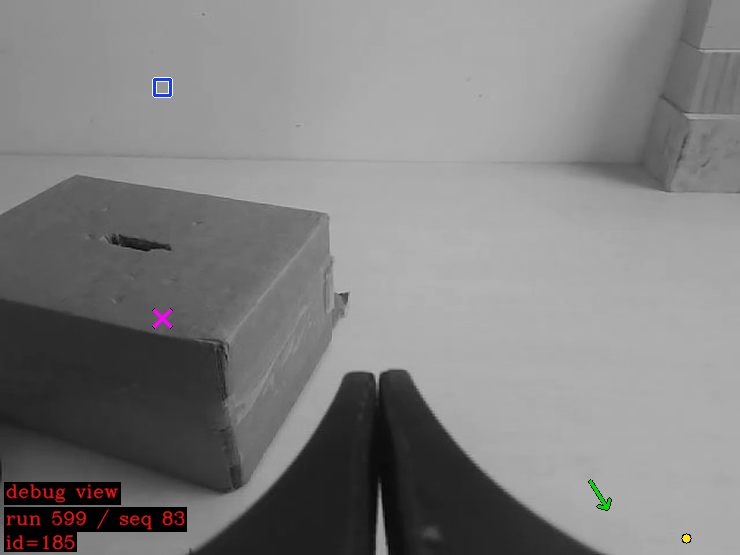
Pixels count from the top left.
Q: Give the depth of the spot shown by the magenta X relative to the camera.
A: 26.5cm
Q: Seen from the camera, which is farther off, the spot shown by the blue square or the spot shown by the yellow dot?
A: the spot shown by the blue square
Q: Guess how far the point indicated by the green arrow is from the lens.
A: 29.7cm
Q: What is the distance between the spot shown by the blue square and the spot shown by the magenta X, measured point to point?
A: 46.8cm
